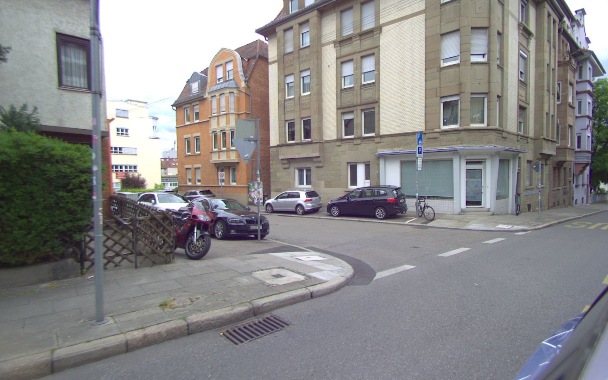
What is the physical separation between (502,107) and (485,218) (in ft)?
20.9

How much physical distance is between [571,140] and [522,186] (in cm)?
905

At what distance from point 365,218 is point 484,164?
7.01m

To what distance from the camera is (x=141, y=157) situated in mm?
67143

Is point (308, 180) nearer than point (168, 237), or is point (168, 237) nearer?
point (168, 237)

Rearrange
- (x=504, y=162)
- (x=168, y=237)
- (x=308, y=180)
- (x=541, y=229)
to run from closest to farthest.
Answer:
(x=168, y=237)
(x=541, y=229)
(x=504, y=162)
(x=308, y=180)

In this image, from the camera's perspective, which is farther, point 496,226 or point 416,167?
point 416,167

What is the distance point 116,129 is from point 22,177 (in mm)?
68649

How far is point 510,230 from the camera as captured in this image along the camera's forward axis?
12063 mm

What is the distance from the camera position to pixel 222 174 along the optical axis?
2644cm

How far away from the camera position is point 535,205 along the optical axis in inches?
834

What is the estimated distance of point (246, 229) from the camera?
9783mm

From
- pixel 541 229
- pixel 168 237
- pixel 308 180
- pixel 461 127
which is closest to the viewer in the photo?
pixel 168 237

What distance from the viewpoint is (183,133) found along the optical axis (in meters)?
33.6

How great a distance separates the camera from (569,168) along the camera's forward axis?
28.2 m

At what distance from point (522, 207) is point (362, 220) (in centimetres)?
971

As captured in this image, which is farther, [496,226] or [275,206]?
[275,206]

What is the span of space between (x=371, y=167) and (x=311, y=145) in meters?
4.64

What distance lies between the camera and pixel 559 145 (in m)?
23.2

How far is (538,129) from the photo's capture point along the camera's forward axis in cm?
2114

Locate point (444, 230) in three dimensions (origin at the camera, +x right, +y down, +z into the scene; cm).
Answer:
(570, 166, 1243)

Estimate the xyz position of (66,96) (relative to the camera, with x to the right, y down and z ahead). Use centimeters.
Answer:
(-698, -259, 938)

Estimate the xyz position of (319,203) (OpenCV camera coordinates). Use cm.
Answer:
(123, 103, 1965)
